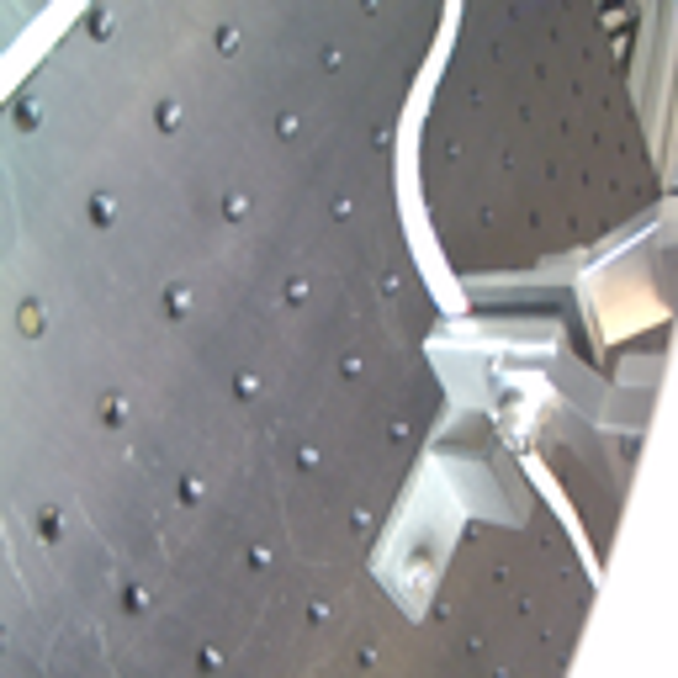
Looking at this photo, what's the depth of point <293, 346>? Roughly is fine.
It's 15 centimeters away.
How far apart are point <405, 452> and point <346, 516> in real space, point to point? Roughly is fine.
Close to 3 centimeters.
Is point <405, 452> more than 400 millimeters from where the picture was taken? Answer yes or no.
No.
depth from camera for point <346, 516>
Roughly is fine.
About 16 centimeters.
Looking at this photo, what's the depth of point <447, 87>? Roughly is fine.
Point <447, 87> sits about 19 centimeters away.
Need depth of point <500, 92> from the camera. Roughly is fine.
21 centimeters.
